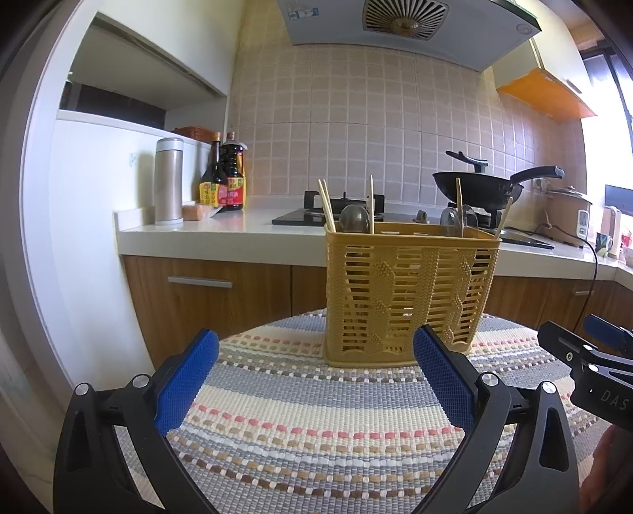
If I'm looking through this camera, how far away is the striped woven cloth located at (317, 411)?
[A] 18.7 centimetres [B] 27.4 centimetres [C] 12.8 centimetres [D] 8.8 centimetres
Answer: A
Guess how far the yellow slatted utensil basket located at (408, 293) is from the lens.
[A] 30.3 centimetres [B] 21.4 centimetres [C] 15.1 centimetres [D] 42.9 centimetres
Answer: B
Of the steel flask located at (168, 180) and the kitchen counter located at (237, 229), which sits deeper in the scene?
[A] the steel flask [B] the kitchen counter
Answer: A
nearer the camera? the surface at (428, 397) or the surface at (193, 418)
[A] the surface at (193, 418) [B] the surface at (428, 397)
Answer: A
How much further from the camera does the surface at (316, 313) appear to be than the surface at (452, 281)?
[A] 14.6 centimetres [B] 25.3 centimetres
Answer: A
